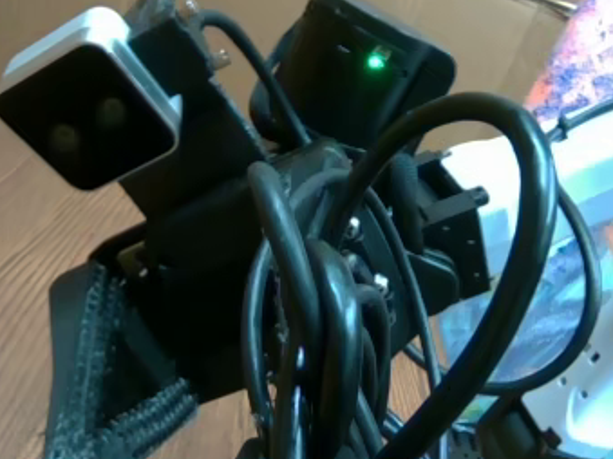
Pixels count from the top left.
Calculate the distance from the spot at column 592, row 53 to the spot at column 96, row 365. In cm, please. My estimate is 90 centimetres.
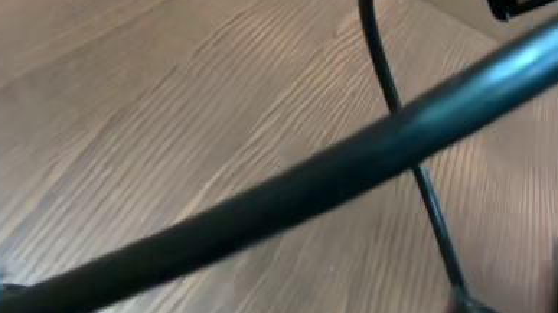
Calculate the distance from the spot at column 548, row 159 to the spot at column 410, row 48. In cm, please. My estimate is 25 centimetres.
